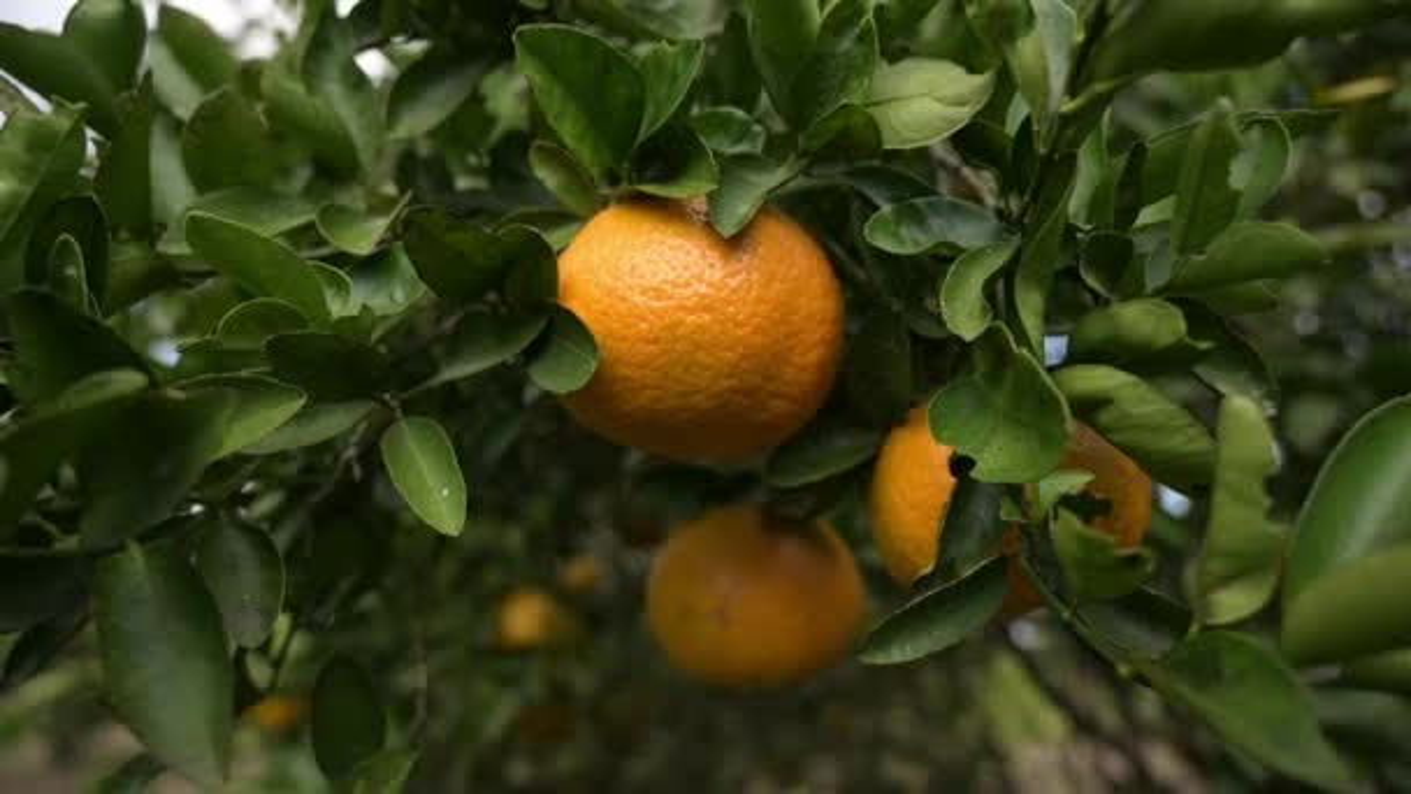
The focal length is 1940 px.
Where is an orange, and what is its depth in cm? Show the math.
Pixel: (702, 330)
Edges: (560, 270), (831, 384)
Span in the image = √((831 − 560)² + (384 − 270)²) = 294 px
Actual span ≈ 7.8 cm
Depth = focal length × actual span ÷ span in the image = 1940 × 7.8 ÷ 294 = 51.5 cm
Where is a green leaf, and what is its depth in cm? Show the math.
Pixel: (165, 658)
Edges: (128, 546), (207, 783)
Span in the image = √((207 − 128)² + (783 − 546)²) = 250 px
Actual span ≈ 5.9 cm
Depth = focal length × actual span ÷ span in the image = 1940 × 5.9 ÷ 250 = 45.8 cm
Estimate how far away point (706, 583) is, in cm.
64.9
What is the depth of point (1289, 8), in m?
0.447
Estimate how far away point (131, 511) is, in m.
0.452
